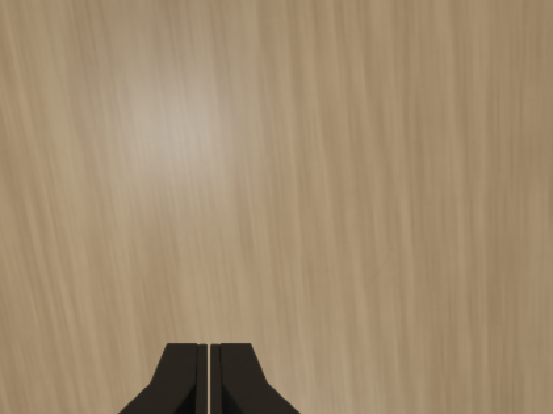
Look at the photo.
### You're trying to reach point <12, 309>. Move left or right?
left

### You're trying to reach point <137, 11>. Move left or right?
left

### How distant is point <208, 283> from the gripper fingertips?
6.2 cm

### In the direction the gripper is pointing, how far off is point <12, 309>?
6.4 cm

